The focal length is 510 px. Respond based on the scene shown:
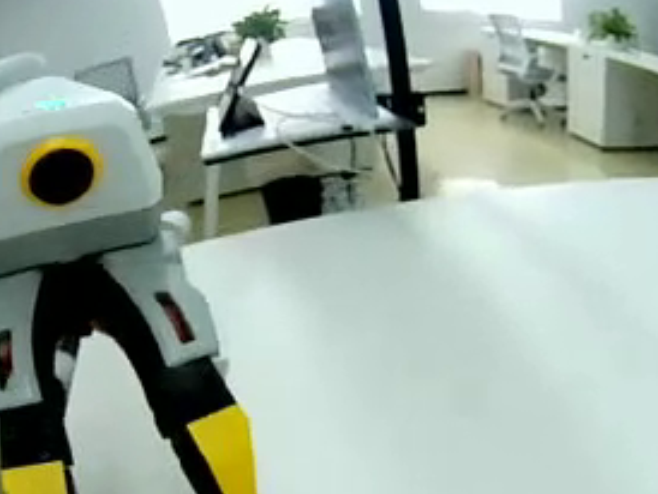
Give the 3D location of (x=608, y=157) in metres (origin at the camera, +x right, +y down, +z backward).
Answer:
(1.948, -0.720, -3.131)

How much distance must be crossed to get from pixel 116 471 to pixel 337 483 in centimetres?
16.7

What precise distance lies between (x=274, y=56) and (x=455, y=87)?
225.0cm

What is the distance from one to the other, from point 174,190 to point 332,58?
2.425 metres

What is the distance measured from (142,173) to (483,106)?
14.991ft

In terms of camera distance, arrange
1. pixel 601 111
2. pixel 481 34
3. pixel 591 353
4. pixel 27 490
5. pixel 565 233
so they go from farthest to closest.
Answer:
pixel 481 34 → pixel 601 111 → pixel 565 233 → pixel 591 353 → pixel 27 490

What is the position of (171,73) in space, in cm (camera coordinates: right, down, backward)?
(-91.5, -114.2, -300.9)

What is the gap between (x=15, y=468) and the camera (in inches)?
4.74

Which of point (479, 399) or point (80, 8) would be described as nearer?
point (479, 399)

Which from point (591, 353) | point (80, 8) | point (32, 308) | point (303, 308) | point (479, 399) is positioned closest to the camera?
point (32, 308)

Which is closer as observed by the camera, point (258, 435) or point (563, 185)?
point (258, 435)

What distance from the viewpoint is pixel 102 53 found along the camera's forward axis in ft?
12.224

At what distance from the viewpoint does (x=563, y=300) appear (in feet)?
1.598

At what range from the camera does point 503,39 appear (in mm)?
3774

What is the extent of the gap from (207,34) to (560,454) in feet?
13.815

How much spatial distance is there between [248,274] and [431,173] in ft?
8.022

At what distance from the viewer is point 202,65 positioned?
2.974 meters

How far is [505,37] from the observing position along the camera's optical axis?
374.9 cm

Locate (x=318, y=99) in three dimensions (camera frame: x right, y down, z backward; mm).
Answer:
(-9, -256, -861)

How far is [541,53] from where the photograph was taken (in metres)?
3.643

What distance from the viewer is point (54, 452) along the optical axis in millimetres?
128

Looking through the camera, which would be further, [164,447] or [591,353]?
[591,353]

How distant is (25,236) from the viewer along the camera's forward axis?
160 millimetres
